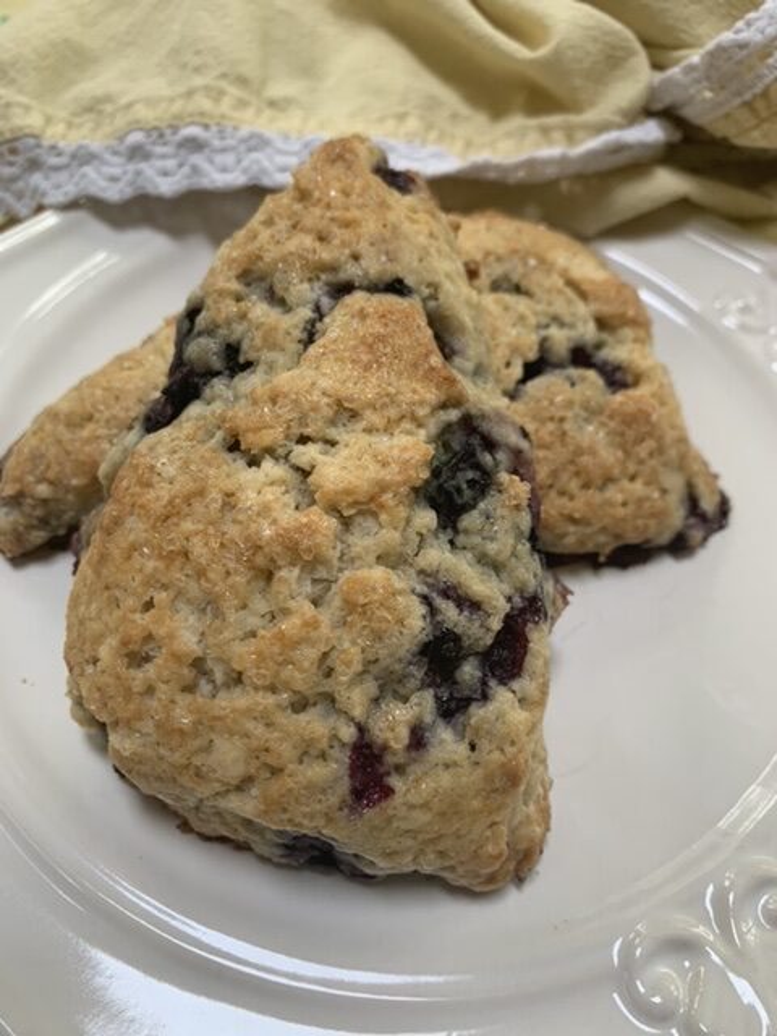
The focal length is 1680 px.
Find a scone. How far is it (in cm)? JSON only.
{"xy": [326, 554], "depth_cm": 24.1}
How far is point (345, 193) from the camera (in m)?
0.266
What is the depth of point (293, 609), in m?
0.240
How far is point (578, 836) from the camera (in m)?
0.269
